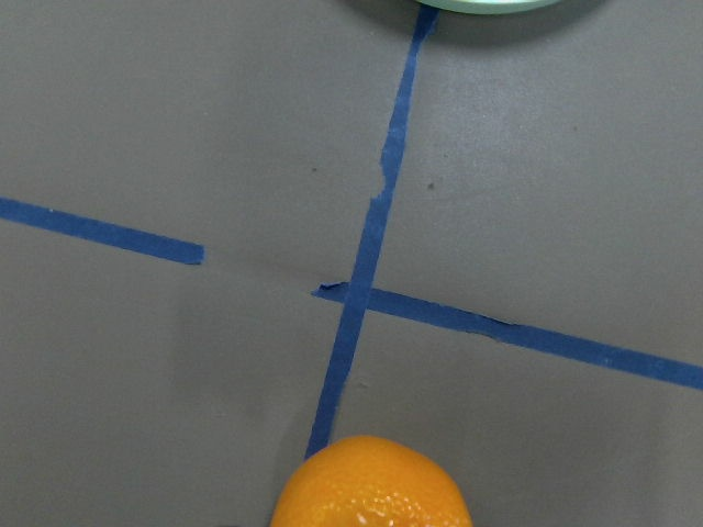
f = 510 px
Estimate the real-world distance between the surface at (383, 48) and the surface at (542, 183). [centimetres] 9.9 centimetres
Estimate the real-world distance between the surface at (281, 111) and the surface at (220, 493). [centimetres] 17.1 centimetres
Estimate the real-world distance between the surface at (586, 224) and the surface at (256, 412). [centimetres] 16.8 centimetres
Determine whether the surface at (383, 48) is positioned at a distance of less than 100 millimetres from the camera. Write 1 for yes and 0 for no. 0
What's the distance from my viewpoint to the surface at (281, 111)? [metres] 0.239 metres
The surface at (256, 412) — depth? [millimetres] 217 millimetres
